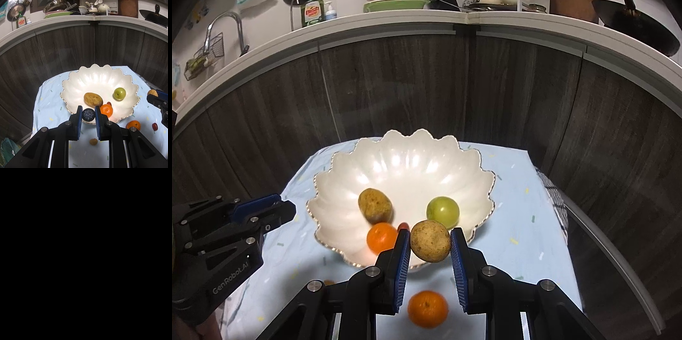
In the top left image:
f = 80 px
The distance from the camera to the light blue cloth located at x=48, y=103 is 298 mm.
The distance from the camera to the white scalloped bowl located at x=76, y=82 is 342 mm.
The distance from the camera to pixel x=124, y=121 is 222 mm.
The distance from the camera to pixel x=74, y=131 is 64 mm.
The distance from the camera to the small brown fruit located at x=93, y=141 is 176 mm.
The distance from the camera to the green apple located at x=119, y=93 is 262 mm.
